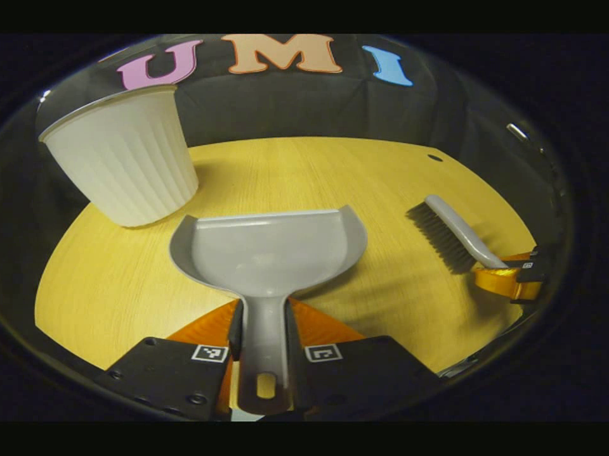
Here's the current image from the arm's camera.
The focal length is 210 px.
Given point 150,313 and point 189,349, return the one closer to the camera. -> point 189,349
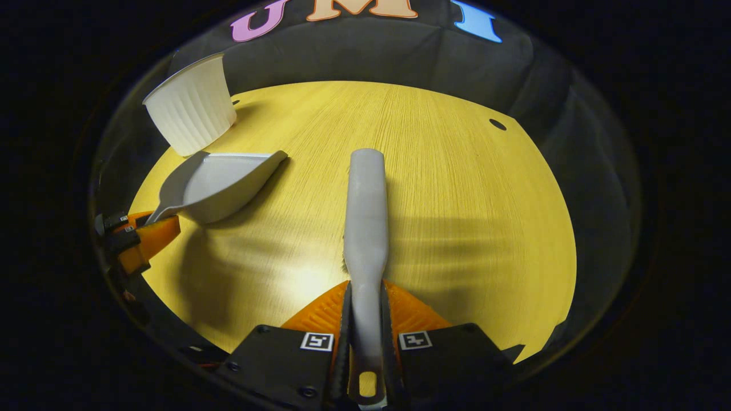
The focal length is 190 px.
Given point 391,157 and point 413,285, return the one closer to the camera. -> point 413,285
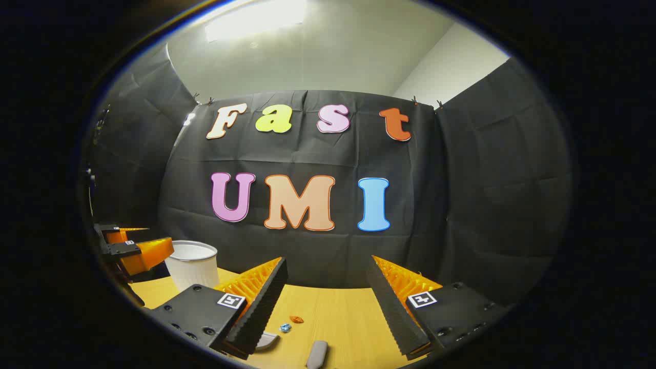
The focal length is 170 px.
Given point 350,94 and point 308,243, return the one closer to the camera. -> point 308,243
